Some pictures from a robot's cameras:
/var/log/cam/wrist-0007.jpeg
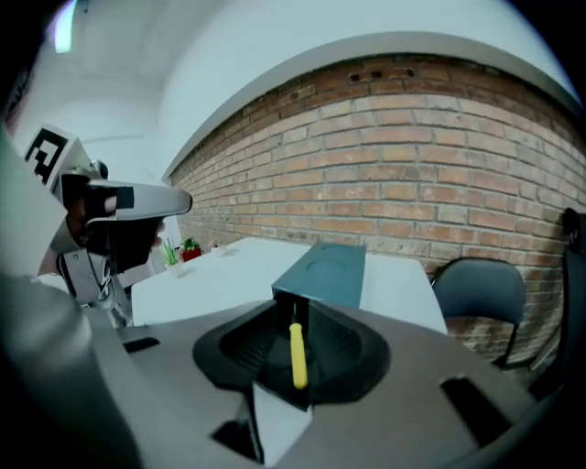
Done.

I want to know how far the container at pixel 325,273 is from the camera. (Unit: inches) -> approximately 10.0 inches
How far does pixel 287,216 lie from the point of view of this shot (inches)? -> approximately 23.4 inches
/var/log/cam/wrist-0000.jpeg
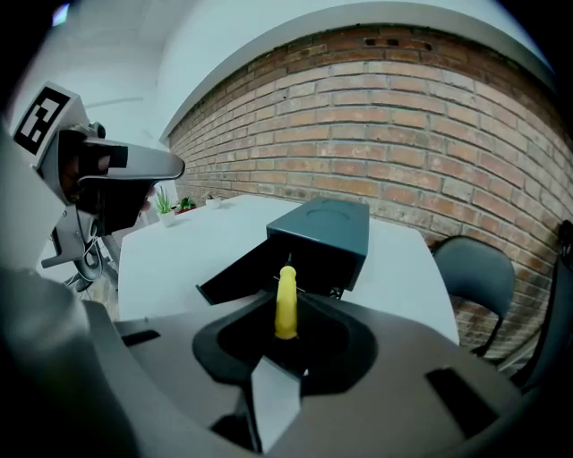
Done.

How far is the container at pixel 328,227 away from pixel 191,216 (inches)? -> approximately 18.7 inches
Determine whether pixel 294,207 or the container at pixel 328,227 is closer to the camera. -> the container at pixel 328,227
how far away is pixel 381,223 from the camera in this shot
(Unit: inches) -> approximately 14.9 inches
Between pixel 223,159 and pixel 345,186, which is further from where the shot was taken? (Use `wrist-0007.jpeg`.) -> pixel 223,159
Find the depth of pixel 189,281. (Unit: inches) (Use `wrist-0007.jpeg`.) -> approximately 13.7 inches
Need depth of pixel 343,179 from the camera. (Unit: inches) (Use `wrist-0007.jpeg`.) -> approximately 17.1 inches
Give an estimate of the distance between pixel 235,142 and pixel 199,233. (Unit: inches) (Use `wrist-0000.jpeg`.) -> approximately 22.3 inches
